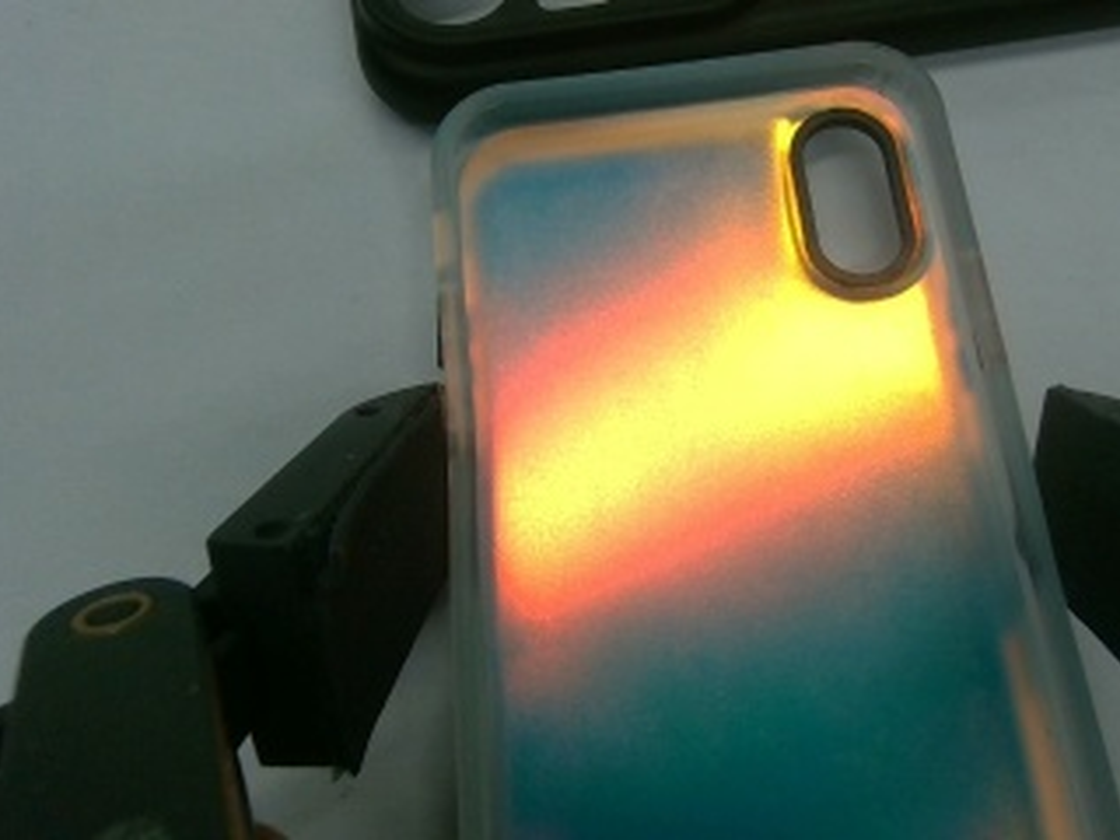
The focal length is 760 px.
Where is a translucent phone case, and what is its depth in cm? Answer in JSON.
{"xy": [708, 474], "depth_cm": 8.4}
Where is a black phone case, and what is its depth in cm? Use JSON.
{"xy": [621, 36], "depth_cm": 9.8}
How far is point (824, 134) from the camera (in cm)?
9.8
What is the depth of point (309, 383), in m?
0.11
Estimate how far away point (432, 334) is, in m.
0.10
